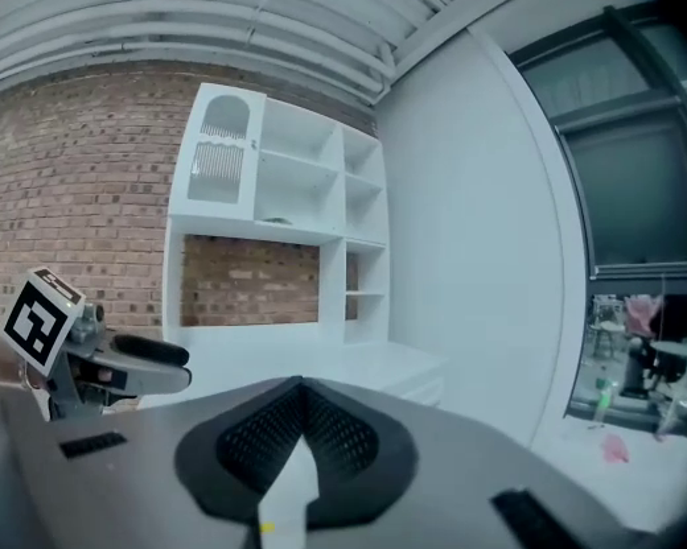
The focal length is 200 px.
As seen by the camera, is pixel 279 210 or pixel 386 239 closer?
pixel 279 210

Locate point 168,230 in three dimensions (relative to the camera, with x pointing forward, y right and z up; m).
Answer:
(0.492, -0.558, 0.152)

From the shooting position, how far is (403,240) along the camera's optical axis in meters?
1.27

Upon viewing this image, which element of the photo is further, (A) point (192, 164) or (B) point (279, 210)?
(B) point (279, 210)

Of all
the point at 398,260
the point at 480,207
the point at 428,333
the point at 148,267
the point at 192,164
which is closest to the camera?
the point at 192,164

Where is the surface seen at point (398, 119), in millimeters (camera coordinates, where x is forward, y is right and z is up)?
(1302, 446, 1158)

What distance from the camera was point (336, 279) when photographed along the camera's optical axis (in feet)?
3.04

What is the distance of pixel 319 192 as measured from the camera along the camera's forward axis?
103.2cm

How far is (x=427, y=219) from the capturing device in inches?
44.83

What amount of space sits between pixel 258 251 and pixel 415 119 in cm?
136.3

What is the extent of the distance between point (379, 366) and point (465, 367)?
1.859ft

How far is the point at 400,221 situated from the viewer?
128.8 centimetres

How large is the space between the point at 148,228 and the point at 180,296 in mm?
354

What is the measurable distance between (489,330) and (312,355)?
32.09 inches

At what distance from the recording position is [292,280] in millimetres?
1050

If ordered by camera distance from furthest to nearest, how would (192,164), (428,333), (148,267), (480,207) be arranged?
(428,333), (480,207), (148,267), (192,164)

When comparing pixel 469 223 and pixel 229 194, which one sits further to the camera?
pixel 469 223

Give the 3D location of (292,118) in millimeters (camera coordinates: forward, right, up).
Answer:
(835, -226, 788)

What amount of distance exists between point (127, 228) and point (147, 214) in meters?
0.12

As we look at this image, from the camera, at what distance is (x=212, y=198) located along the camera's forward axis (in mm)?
642

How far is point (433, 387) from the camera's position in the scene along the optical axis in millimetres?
660

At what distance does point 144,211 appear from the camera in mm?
626

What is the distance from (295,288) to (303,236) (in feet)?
1.03
